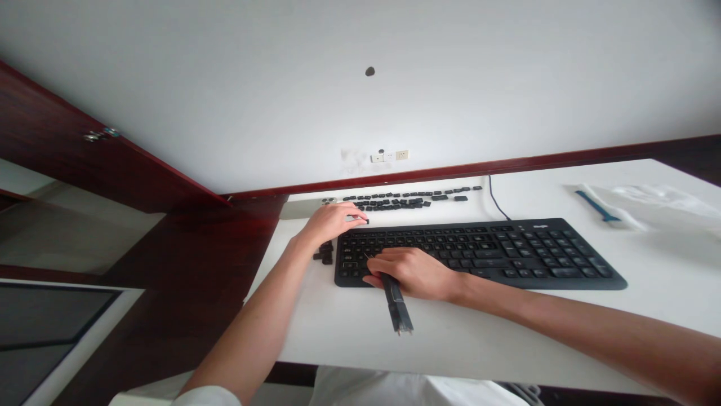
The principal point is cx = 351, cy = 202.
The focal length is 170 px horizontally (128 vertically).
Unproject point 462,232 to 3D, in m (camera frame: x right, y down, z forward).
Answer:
(0.217, 0.078, 0.340)

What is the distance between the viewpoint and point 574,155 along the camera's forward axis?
120.4 centimetres

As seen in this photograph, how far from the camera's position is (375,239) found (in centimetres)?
36.7

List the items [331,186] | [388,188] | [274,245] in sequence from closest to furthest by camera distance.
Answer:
[274,245] → [388,188] → [331,186]

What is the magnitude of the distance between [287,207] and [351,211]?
23.7cm

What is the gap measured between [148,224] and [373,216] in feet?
9.306

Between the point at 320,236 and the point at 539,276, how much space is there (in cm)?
35.3

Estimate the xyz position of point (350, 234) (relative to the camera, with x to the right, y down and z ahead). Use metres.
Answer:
(-0.001, 0.094, 0.387)

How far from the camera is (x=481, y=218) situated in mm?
355

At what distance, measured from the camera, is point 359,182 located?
5.304 ft

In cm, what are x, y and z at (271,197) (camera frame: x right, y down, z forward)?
(-75.1, -5.2, 165.2)

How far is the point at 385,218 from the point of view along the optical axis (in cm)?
40.1

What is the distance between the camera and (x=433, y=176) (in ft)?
4.634

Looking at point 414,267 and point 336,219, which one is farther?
point 336,219

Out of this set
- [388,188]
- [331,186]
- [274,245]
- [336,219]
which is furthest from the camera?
[331,186]

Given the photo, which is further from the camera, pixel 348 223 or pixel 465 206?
pixel 465 206

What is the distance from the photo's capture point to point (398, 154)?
49.17 inches

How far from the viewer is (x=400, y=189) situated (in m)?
0.469

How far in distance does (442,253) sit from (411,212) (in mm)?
129

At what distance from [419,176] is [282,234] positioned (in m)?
1.298

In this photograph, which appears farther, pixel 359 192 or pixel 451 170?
pixel 451 170

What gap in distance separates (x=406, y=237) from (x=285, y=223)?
0.318 metres

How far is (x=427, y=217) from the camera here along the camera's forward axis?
0.377 metres
